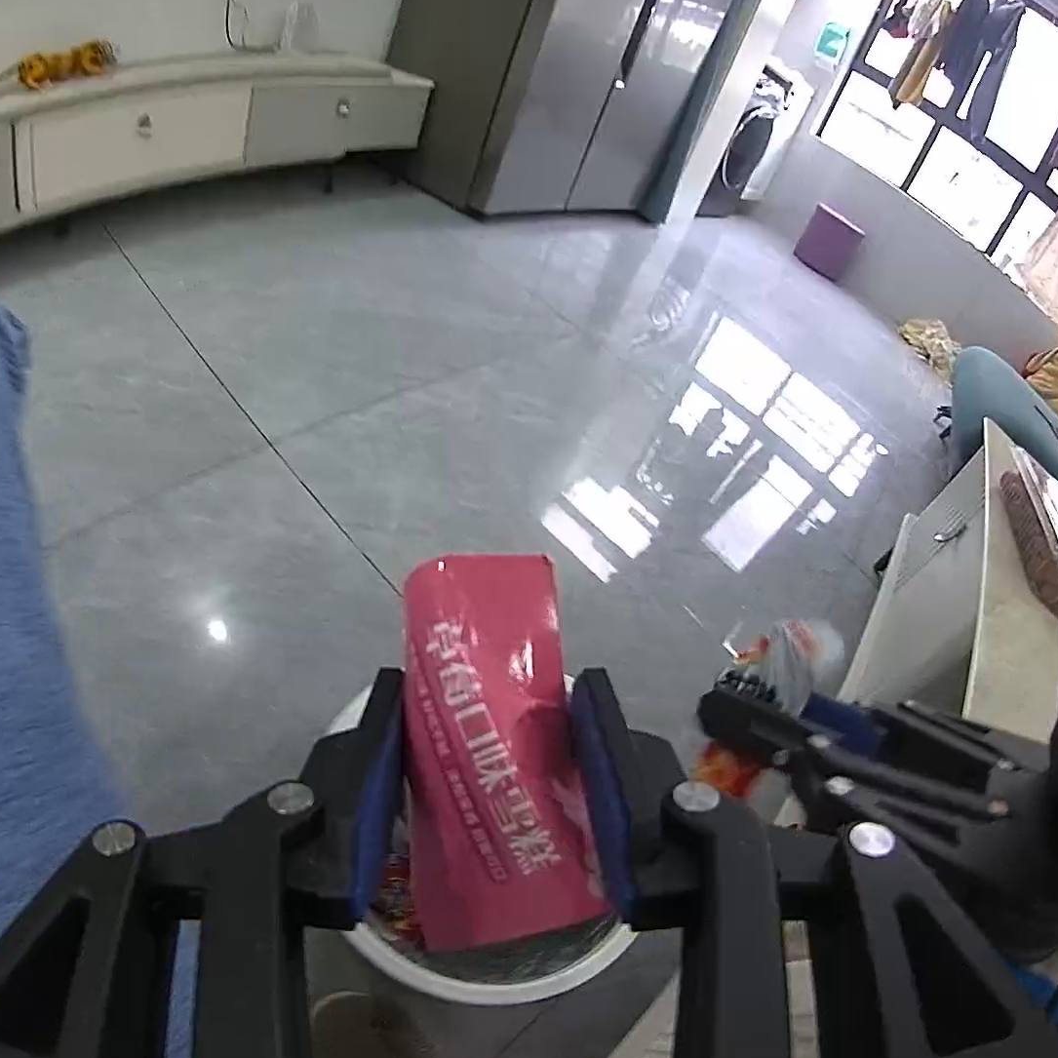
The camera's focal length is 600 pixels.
- the pink snack wrapper located at (492, 749) how wide
- 2.9cm
- Please identify which of the pink snack wrapper located at (492, 749) and the white-rimmed trash bin located at (502, 978) is nearest the camera.
- the pink snack wrapper
- Checking: how far is the grey fridge located at (570, 37) from the white-rimmed trash bin located at (502, 978)?
- 185.5cm
